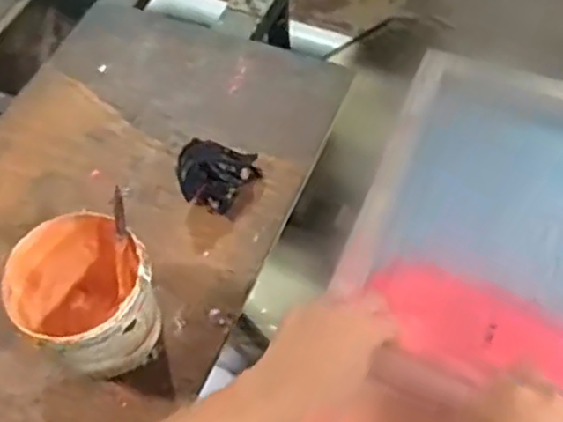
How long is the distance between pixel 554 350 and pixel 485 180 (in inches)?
8.16

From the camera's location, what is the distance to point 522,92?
81.8 cm

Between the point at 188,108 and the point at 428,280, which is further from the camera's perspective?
the point at 188,108

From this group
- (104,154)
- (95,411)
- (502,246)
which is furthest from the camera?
(104,154)

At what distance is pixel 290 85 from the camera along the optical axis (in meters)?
0.897

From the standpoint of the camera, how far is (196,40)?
893mm

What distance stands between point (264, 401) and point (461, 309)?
270 millimetres

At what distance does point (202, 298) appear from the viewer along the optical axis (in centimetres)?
71.5

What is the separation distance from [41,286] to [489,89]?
0.560 meters

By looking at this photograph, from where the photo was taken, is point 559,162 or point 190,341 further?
point 559,162

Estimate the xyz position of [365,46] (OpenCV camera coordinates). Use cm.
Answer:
(21.8, -43.0, 174.8)

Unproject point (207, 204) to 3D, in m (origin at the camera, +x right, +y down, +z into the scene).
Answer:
(-0.085, -0.007, 0.782)

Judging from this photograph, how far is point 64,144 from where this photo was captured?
2.811 ft

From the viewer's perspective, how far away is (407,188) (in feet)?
2.498

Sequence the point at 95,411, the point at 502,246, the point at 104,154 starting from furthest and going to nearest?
the point at 104,154
the point at 502,246
the point at 95,411

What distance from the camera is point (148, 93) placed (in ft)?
2.927

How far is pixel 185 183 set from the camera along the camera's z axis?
0.765 m

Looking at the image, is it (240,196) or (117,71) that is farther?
(117,71)

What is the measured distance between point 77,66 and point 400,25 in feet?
3.706

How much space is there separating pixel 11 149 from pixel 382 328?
0.535 m

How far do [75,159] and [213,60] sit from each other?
0.727 ft

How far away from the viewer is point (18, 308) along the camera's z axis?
625mm

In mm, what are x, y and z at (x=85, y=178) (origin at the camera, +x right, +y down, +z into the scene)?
(-244, -41, 844)
